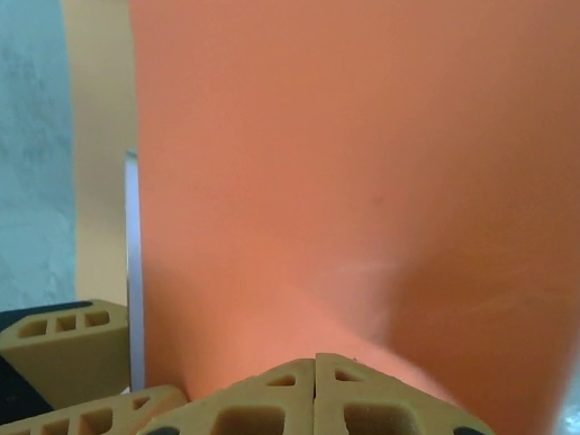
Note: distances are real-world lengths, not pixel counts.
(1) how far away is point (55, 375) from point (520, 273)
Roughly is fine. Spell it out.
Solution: Eighteen centimetres.
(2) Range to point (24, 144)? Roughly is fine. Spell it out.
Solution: Forty-three centimetres.
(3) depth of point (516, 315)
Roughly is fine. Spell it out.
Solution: Thirteen centimetres.
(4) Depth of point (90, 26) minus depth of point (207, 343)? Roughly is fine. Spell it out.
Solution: Fifteen centimetres.
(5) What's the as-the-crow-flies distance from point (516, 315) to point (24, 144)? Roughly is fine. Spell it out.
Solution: Forty-five centimetres.
